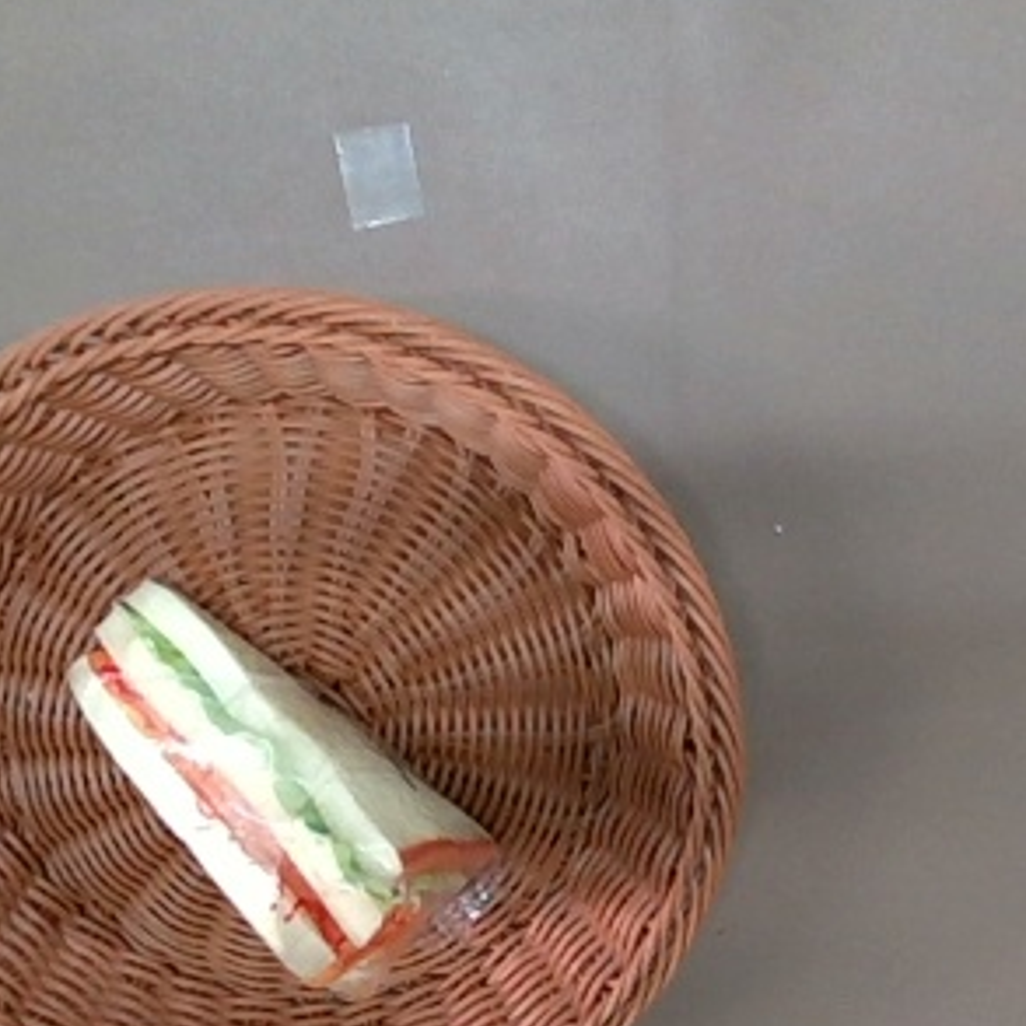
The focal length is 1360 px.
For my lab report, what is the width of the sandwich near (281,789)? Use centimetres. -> The sandwich near (281,789): about 6.3 cm.
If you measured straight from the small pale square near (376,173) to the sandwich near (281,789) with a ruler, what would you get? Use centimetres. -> My estimate is 20.2 cm.
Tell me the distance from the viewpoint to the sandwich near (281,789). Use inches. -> Depth: 15.3 in.
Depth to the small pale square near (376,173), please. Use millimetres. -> Close to 441 mm.
